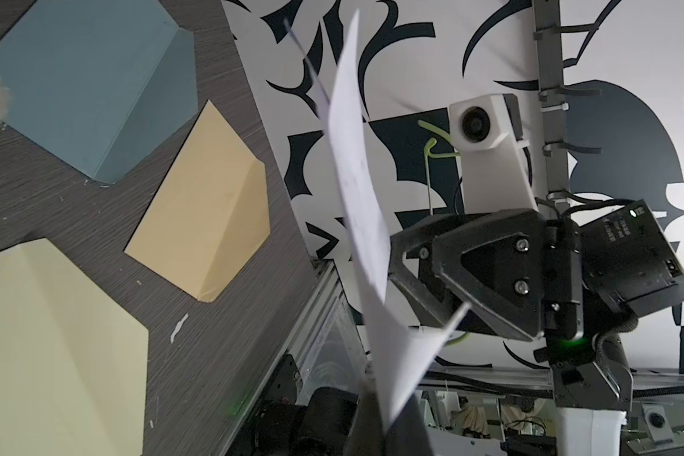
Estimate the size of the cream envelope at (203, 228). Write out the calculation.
Physical span ≈ 21.4 cm
Endpoints: (173, 283), (248, 149)
Span in pixels = √((248 - 173)² + (283 - 149)²) = 154 px
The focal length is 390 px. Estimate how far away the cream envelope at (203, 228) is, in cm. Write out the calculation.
Depth = focal length · physical span / span in pixels = 390 · 21.4 / 154 = 54.2 cm
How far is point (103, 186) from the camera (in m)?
0.381
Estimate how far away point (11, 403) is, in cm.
29.6
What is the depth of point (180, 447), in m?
0.434
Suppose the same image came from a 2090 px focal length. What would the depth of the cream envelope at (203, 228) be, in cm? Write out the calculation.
Depth = focal length · physical span / span in pixels = 2090 · 21.4 / 154 = 290.4 cm
